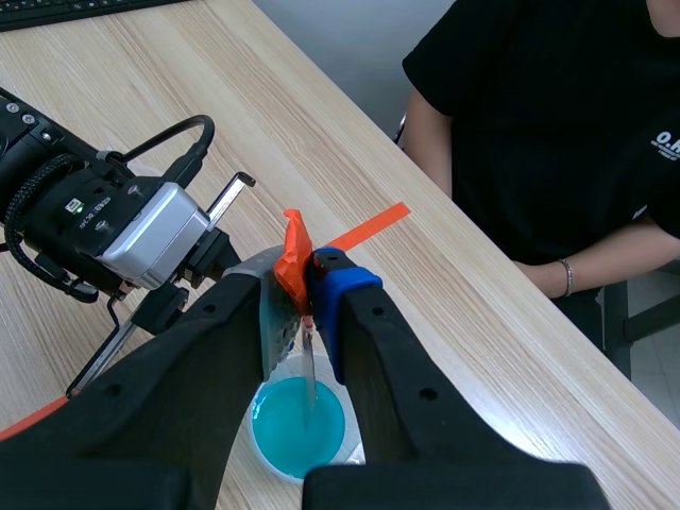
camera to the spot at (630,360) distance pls about 142.3cm
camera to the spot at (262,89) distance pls about 59.4cm
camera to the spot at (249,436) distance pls about 36.8cm
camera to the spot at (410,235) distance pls about 51.8cm
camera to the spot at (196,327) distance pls about 8.0cm
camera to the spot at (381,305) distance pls about 9.2cm
